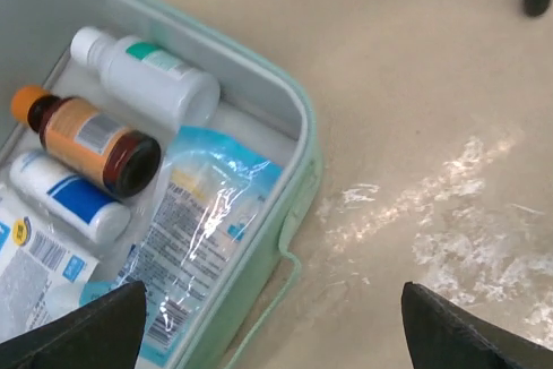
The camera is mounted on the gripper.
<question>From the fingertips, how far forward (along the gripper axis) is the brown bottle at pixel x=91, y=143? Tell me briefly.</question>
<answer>135 millimetres ahead.</answer>
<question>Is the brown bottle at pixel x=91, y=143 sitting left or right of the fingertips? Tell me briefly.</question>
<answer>Confirmed: left.</answer>
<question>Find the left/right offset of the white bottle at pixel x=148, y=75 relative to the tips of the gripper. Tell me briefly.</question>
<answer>It's 82 millimetres to the left.</answer>
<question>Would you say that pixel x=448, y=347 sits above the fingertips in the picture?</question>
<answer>No.</answer>
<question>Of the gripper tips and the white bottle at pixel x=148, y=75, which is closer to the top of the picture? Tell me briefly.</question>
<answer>The white bottle at pixel x=148, y=75 is nearer the top of the picture than the gripper tips.</answer>
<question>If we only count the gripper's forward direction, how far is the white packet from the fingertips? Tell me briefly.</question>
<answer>Estimated 86 millimetres.</answer>
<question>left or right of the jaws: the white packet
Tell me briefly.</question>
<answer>Left.</answer>
